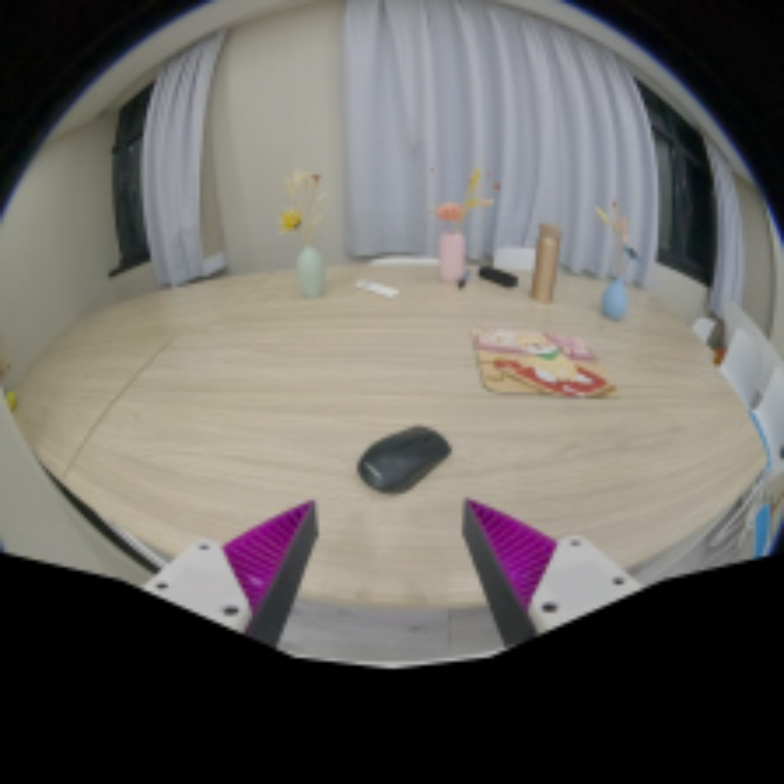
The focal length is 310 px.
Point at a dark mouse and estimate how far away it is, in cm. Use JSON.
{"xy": [393, 463], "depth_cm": 30.8}
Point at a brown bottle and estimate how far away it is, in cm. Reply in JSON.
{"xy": [547, 246], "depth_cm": 63.8}
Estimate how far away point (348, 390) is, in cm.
45.0
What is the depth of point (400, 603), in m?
0.22
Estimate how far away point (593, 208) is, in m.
1.06
